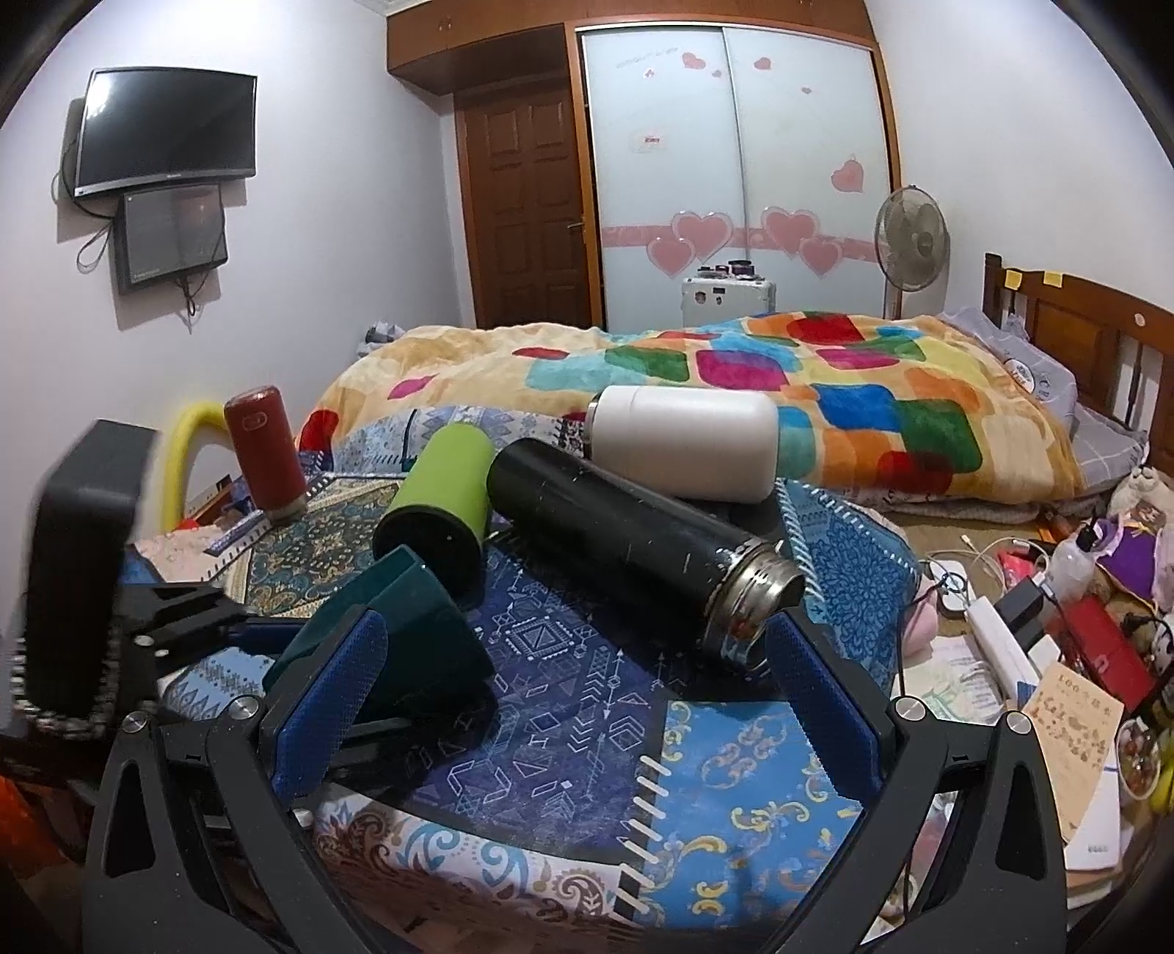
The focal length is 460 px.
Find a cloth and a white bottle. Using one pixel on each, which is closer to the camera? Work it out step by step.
Cloth: pixel (907, 405), depth: about 61.1 cm
White bottle: pixel (682, 442), depth: about 30.4 cm
Depths: 30.4 < 61.1
Closer to the camera: white bottle
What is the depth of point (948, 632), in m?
0.37
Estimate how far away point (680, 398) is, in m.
0.32
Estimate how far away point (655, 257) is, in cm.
193.8
